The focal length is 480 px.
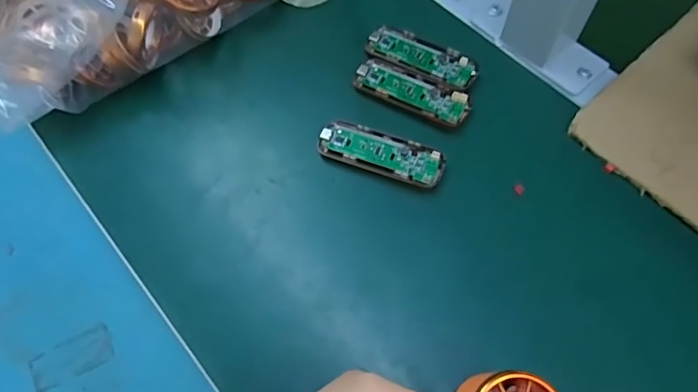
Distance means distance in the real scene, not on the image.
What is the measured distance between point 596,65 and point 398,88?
144mm

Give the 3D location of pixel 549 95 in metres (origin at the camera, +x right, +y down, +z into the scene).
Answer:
(0.141, -0.071, 0.341)

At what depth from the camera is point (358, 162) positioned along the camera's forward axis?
316 mm

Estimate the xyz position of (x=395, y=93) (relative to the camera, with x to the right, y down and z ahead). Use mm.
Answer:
(33, -72, 340)

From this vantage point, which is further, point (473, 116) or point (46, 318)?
point (46, 318)

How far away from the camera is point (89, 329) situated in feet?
3.250

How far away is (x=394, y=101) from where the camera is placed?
0.336 m

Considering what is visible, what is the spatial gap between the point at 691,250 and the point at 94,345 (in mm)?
1023

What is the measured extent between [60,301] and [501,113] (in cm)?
103.0

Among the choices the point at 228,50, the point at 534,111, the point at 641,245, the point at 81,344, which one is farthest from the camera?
the point at 81,344

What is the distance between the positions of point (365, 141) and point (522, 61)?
0.134 metres

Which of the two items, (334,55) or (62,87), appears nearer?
(62,87)

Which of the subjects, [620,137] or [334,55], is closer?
[620,137]

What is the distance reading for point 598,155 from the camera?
0.316 metres

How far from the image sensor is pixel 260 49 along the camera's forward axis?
15.43 inches

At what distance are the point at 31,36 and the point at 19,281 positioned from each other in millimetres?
952

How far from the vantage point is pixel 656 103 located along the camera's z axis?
1.065 feet

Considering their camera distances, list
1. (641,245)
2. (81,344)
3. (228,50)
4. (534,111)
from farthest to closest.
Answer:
(81,344), (228,50), (534,111), (641,245)

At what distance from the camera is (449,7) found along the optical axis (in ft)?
1.247

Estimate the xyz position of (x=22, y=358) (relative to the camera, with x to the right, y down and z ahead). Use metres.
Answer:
(-0.660, 0.330, 0.977)

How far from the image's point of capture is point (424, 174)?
0.310m

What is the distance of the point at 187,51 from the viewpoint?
1.211 ft

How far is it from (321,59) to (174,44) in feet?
0.380
